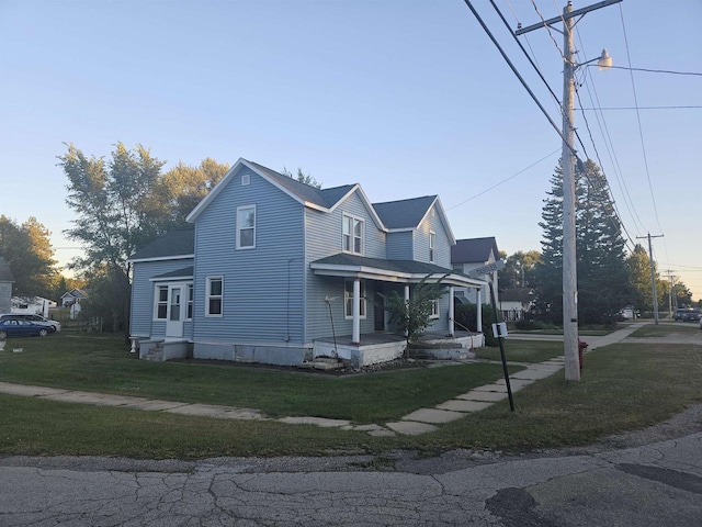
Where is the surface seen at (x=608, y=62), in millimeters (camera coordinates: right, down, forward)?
(6503, -5088, 12242)

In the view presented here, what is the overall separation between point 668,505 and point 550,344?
71.6 ft

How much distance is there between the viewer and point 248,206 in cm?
1755

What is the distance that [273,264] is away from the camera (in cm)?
1677

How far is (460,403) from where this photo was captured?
32.1 ft

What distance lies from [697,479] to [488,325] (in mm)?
19629

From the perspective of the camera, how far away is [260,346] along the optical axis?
54.3 ft

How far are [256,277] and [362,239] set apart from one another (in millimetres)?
5030

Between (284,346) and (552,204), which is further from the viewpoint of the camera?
(552,204)

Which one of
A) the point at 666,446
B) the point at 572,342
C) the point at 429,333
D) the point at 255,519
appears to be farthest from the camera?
the point at 429,333

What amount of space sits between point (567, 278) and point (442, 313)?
1223 cm

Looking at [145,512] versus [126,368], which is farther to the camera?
[126,368]

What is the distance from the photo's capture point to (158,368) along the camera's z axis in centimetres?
1529

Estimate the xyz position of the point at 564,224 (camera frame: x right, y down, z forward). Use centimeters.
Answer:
(545, -99, 1237)

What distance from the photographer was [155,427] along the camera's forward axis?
24.6 feet

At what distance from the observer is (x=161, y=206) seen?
112ft

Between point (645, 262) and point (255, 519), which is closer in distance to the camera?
point (255, 519)

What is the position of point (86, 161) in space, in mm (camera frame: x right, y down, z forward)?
(-17812, -6822, 32562)

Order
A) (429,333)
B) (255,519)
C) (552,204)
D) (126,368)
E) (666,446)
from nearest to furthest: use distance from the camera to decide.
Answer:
(255,519) < (666,446) < (126,368) < (429,333) < (552,204)

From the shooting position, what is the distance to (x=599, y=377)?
12594 mm

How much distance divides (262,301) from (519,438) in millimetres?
11468

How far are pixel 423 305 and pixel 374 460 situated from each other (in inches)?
428

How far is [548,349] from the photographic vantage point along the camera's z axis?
21641 mm
